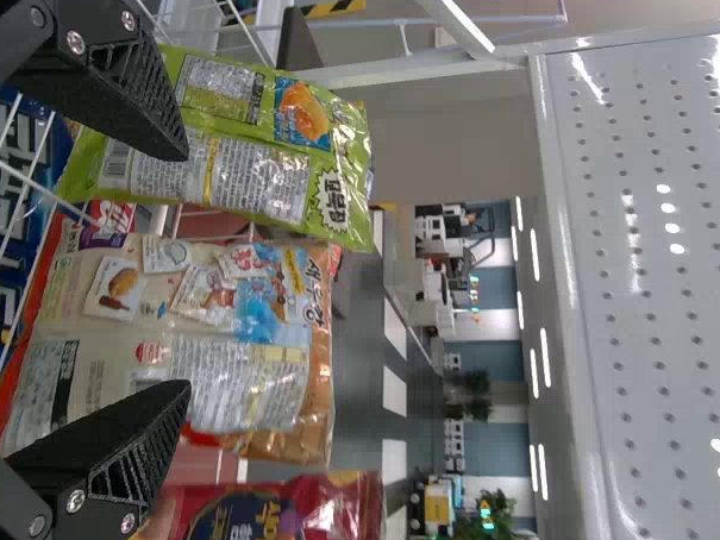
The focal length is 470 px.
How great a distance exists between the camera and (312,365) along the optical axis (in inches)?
12.61

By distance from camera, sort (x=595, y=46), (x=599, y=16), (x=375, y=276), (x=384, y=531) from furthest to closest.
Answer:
(x=375, y=276) → (x=599, y=16) → (x=595, y=46) → (x=384, y=531)

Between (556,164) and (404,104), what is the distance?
63.41 inches

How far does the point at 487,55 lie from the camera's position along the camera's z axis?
409 millimetres

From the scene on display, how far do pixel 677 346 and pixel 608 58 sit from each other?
0.800ft

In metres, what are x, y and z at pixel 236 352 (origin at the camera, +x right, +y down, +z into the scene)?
(-0.077, 0.052, 0.296)

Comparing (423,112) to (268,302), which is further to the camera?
(423,112)

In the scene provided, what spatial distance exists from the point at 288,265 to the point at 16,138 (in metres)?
0.226

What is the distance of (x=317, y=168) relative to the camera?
15.06 inches

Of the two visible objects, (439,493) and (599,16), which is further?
(439,493)

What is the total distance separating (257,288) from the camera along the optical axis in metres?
0.319

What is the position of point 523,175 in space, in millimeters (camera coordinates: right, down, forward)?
(747, -435, 2127)

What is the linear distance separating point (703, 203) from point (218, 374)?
34.9cm

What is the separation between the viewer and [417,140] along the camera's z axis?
6.615ft

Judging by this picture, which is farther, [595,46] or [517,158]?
[517,158]

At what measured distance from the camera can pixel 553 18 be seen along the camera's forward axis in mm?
1648

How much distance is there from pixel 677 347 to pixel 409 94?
5.558 feet

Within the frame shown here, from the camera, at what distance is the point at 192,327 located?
0.954ft

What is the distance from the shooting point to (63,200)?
1.128 feet

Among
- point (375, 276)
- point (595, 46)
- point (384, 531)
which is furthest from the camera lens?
point (375, 276)

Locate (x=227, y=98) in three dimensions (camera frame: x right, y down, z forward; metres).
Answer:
(-0.106, -0.138, 0.377)

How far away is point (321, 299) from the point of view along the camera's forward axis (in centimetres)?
35.0

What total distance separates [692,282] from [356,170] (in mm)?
270
